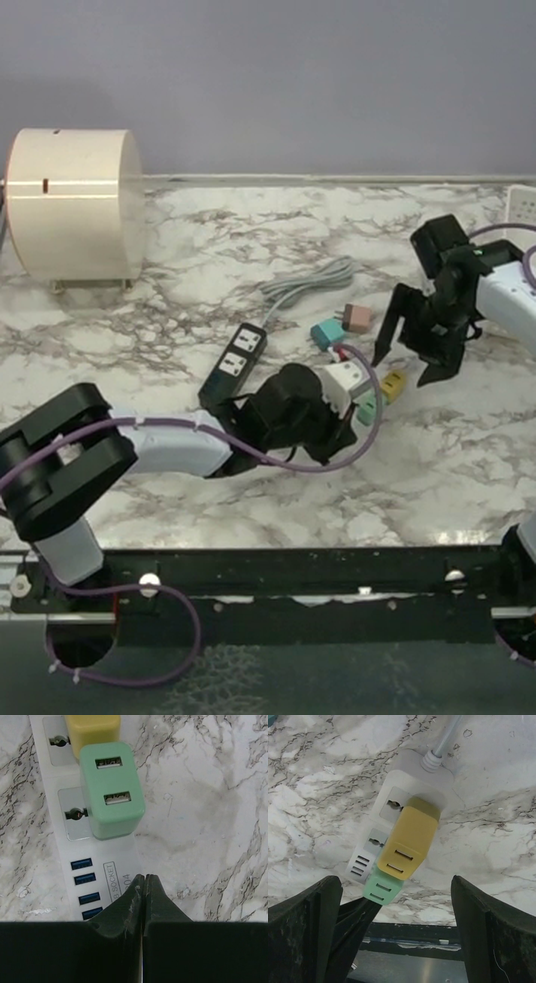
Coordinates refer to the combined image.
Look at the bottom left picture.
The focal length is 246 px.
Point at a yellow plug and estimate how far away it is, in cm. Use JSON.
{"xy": [91, 728], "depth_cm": 11.8}
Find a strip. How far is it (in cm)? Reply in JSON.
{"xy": [58, 833], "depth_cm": 15.0}
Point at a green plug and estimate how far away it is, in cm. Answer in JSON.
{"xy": [112, 790], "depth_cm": 11.5}
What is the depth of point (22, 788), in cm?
17.7
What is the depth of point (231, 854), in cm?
21.4
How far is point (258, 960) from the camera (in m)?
0.031
